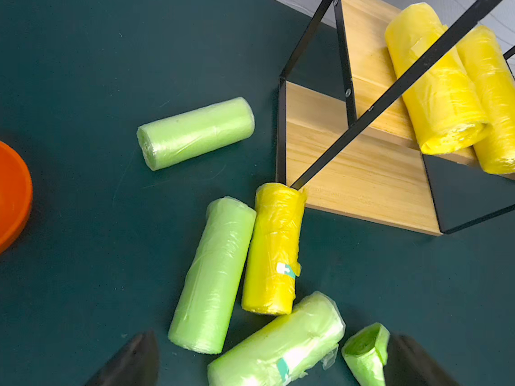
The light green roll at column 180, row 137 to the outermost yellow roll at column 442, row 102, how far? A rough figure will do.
About 0.26 meters
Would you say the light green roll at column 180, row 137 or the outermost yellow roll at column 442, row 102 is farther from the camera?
The light green roll
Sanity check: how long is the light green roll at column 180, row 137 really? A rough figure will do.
About 0.14 meters
